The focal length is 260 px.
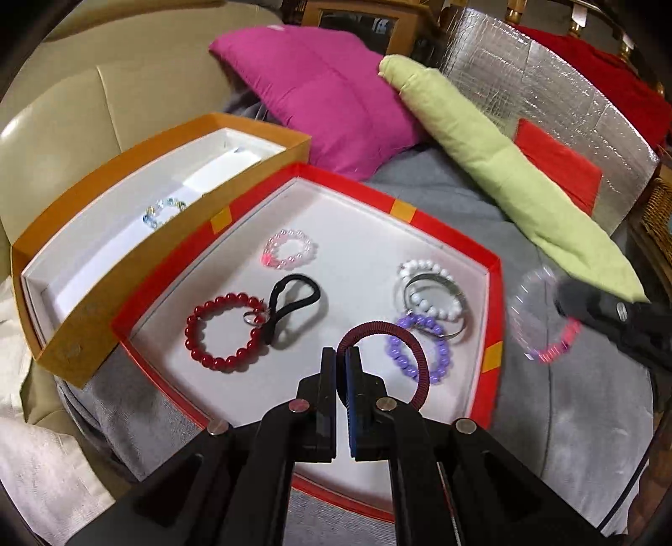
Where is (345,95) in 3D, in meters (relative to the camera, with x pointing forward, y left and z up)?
(0.297, -0.014, 0.279)

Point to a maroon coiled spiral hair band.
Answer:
(390, 336)

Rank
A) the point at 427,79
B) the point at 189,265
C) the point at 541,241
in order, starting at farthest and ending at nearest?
the point at 541,241 → the point at 427,79 → the point at 189,265

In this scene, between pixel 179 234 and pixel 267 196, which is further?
pixel 267 196

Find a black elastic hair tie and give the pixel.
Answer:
(291, 300)

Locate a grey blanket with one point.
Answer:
[579,420]

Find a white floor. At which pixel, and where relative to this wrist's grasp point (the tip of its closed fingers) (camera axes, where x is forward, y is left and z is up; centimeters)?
(357, 280), offset (8.7, -1.9, 4.2)

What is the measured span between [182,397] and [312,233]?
0.181 metres

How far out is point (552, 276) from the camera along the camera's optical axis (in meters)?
0.319

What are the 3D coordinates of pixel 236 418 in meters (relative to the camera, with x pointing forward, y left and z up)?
(0.140, 0.063, -0.082)

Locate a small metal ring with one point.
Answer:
(254, 317)

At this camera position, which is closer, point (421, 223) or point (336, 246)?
point (336, 246)

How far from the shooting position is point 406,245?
0.257m

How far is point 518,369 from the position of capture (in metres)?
0.195

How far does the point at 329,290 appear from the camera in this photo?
207mm

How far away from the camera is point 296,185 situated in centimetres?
28.9

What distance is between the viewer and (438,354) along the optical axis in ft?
0.600

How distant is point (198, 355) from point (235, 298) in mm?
52

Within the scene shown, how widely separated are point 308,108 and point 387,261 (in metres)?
0.240

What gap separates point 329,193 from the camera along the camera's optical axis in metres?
0.286

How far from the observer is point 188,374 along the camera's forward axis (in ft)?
0.494

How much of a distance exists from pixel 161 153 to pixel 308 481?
15.61 inches
